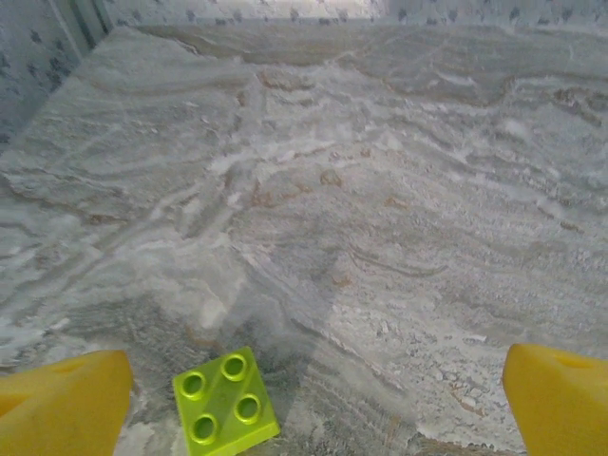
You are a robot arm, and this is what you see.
### please estimate depth for the lime-green brick at (226, 402)
Report lengths in m.
approx. 0.138m

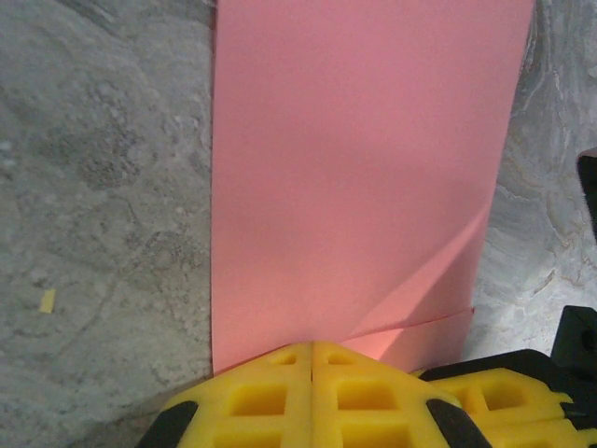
### please estimate depth for point (153, 35)
Report lengths in m.
approx. 0.059m

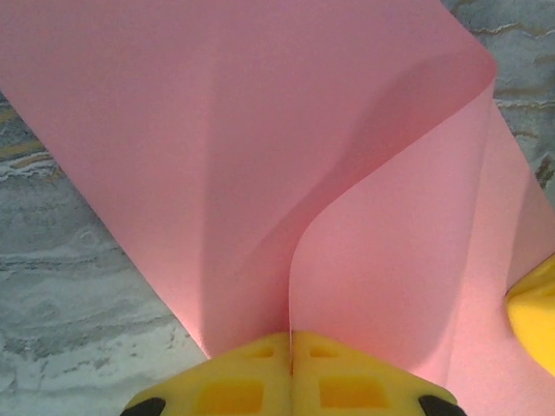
### please estimate depth for point (284, 379)
Report lengths in m.
approx. 0.069m

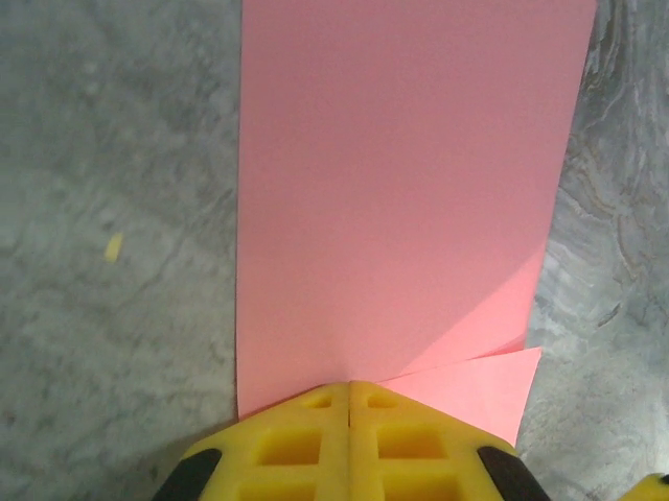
### please estimate depth for point (441, 263)
Report lengths in m.
approx. 0.105m

